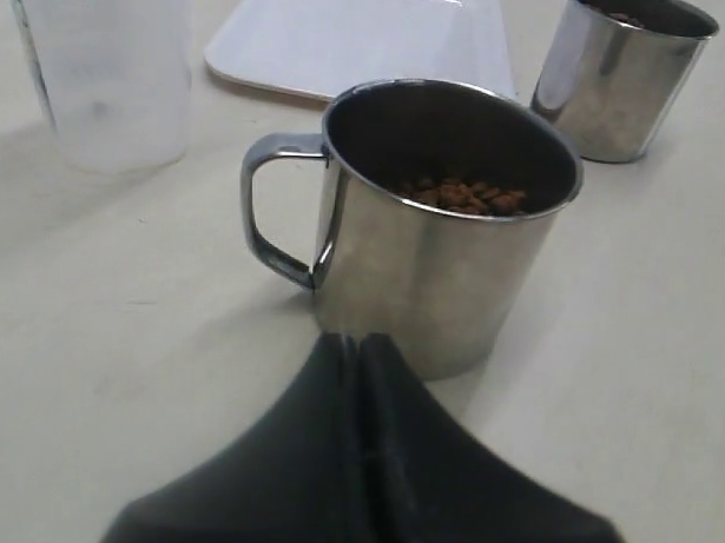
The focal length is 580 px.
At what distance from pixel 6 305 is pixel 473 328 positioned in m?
0.165

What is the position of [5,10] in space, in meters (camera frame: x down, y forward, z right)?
(-0.170, 0.374, -0.232)

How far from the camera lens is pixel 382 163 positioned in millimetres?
233

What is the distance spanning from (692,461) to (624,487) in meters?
0.031

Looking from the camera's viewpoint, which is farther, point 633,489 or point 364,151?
point 364,151

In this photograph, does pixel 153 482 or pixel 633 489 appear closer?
pixel 153 482

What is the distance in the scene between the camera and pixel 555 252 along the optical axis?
0.903 feet

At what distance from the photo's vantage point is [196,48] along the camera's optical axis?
0.371 m

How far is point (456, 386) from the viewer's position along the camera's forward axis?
0.212m

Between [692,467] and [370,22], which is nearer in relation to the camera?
[692,467]

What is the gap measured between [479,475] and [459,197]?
0.158 meters

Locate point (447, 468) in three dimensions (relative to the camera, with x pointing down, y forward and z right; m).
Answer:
(0.023, 0.070, 0.010)

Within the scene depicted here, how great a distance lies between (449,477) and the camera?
6.7 cm

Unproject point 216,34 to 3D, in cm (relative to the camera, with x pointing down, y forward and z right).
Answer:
(-15.2, 36.8, -9.4)

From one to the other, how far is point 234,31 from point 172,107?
145mm

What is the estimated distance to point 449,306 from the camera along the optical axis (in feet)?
0.611

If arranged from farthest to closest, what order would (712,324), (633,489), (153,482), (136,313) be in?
(712,324), (136,313), (633,489), (153,482)

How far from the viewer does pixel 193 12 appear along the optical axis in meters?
0.412

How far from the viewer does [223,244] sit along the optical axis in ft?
0.811

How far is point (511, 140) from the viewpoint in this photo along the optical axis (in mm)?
217

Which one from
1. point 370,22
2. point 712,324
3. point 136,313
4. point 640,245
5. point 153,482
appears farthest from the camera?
point 370,22

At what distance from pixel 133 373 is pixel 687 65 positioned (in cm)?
31.0

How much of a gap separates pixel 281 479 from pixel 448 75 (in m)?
0.369
